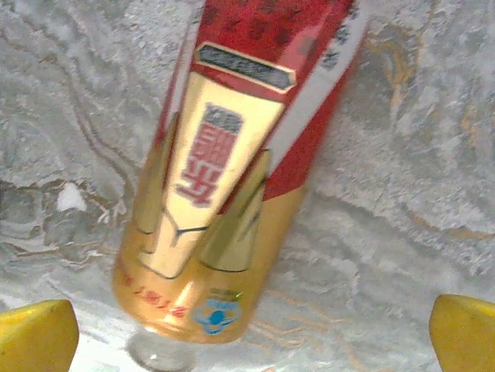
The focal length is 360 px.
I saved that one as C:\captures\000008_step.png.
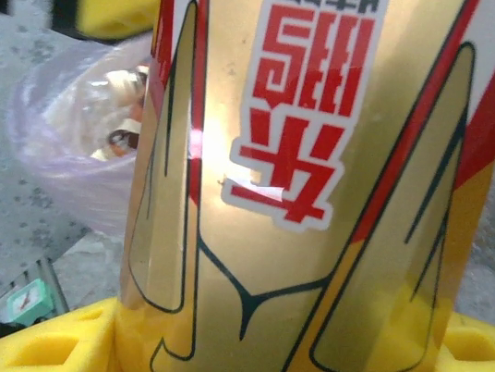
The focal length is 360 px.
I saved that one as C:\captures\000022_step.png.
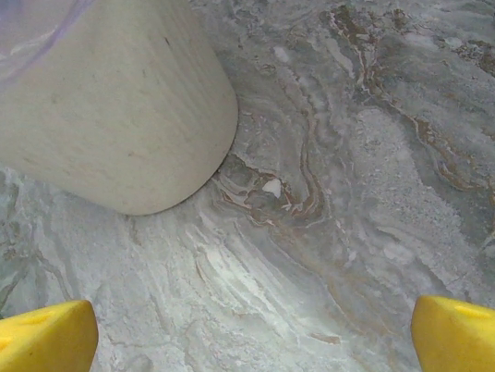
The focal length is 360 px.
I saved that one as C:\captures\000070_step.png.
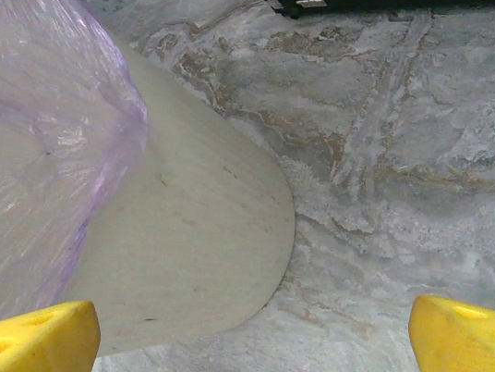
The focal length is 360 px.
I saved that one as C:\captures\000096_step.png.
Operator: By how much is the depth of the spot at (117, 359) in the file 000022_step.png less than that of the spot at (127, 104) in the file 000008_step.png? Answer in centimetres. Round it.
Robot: 15
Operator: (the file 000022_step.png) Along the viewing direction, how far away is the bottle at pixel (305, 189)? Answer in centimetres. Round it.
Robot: 5
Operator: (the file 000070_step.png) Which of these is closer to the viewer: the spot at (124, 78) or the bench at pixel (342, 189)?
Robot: spot at (124, 78)
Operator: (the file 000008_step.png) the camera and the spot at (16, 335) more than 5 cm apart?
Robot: yes
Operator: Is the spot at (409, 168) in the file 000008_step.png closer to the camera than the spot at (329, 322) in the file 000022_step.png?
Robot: no
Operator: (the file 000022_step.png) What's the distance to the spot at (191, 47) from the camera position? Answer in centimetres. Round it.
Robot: 5
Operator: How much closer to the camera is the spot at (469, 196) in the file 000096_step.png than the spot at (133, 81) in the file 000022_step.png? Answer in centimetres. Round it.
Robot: 6
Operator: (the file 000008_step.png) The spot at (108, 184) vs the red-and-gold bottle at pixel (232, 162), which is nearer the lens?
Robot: red-and-gold bottle at pixel (232, 162)
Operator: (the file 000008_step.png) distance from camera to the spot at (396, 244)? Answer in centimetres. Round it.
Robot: 17
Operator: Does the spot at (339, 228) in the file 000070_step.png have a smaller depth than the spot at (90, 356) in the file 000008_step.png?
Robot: no
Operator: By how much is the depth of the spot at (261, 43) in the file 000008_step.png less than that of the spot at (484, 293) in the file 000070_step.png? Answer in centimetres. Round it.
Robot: 15
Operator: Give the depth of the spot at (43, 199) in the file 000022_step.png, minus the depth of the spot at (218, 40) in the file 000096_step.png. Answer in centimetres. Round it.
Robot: 18
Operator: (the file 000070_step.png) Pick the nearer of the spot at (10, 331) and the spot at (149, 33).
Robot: spot at (10, 331)
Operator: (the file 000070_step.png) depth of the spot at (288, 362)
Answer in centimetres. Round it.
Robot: 30
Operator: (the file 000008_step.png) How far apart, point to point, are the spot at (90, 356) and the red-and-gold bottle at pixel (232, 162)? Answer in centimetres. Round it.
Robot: 17
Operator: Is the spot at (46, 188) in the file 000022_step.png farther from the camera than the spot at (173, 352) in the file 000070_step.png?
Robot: no
